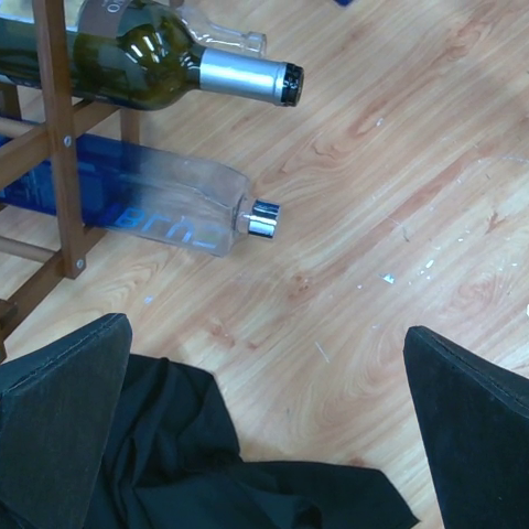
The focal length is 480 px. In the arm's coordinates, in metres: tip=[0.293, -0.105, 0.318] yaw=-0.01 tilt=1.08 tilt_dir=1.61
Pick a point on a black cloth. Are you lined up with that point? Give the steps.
Black cloth: pixel (179, 482)
Spot straight below the gripper: (295, 356)
Gap right in the picture: about -0.088 m
Gap up in the picture: about -0.101 m
Picture right, in the arm's axes = (cos(yaw), sin(yaw)) = (cos(-0.01), sin(-0.01)) = (1.000, -0.010)
Picture up, in the arm's axes = (-sin(yaw), cos(yaw)) = (0.010, 1.000)
Move = gap right * picture right + gap up * picture up = -0.088 * (1.000, -0.010) + (-0.101) * (0.010, 1.000) = (-0.089, -0.100) m
New position = tip + move = (0.293, -0.105) + (-0.089, -0.100) = (0.204, -0.205) m
Distance to move = sqrt((-0.089)^2 + (-0.100)^2) = 0.134 m
Lined up (within 0.02 m)? 0.134 >= 0.02, so no
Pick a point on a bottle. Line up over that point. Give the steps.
Bottle: pixel (140, 61)
Spot straight below the gripper: (295, 356)
Gap right in the picture: about -0.100 m
Gap up in the picture: about 0.188 m
Picture right, in the arm's axes = (cos(yaw), sin(yaw)) = (cos(-0.01), sin(-0.01)) = (1.000, -0.010)
Picture up, in the arm's axes = (-sin(yaw), cos(yaw)) = (0.010, 1.000)
Move = gap right * picture right + gap up * picture up = -0.100 * (1.000, -0.010) + 0.188 * (0.010, 1.000) = (-0.098, 0.189) m
New position = tip + move = (0.293, -0.105) + (-0.098, 0.189) = (0.195, 0.084) m
Distance to move = sqrt((-0.098)^2 + 0.189^2) = 0.213 m
Lined up before the move (within 0.02 m)? 0.213 >= 0.02, so no
